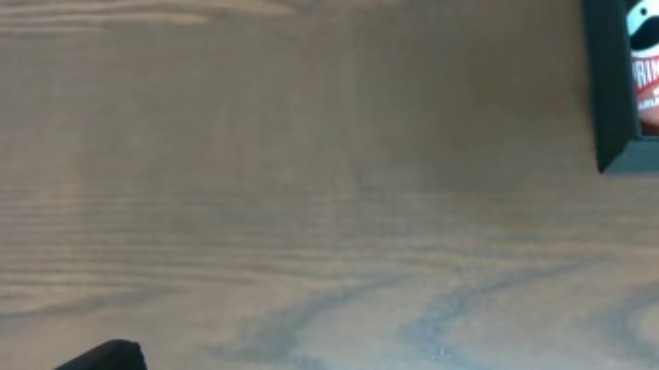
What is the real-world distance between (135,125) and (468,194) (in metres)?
0.23

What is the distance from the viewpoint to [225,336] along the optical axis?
398 millimetres

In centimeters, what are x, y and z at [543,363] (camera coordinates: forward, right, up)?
(35.0, 12.4, -10.3)

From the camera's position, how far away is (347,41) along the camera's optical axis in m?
0.42

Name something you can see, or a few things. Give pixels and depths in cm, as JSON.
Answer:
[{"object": "container", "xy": [606, 41], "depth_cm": 33.0}]

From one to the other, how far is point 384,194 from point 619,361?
17.0cm

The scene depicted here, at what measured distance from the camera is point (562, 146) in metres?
0.37

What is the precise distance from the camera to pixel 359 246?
1.276 ft

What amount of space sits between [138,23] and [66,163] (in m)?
0.11

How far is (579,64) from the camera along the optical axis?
1.237 feet

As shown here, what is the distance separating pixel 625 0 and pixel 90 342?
0.38 meters

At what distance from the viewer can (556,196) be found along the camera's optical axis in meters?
0.37

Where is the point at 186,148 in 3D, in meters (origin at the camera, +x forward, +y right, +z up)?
(0.429, -0.092, 0.025)

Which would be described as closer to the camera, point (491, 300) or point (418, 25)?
point (491, 300)

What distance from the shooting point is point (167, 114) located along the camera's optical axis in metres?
0.44

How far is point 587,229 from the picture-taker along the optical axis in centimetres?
35.8

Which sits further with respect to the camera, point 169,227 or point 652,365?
point 169,227

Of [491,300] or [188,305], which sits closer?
[491,300]
